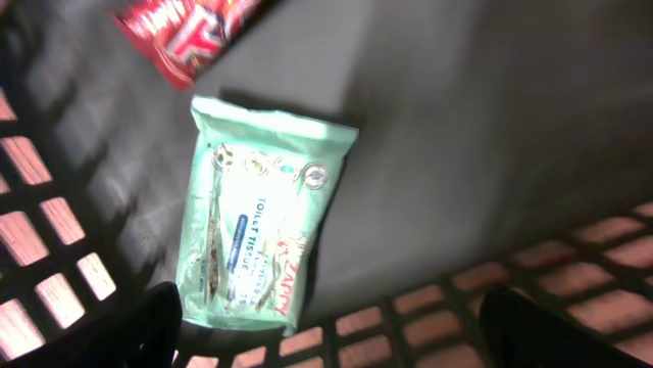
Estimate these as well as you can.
Along the image's horizontal axis, which side of the green tissue pack do the jaws fall on?
Answer:
Right
Which vertical direction in the frame gets the red packet over to the green tissue pack?
Answer:
Down
Is the hand placed to the left of the red packet? (Y/N)
Answer:
N
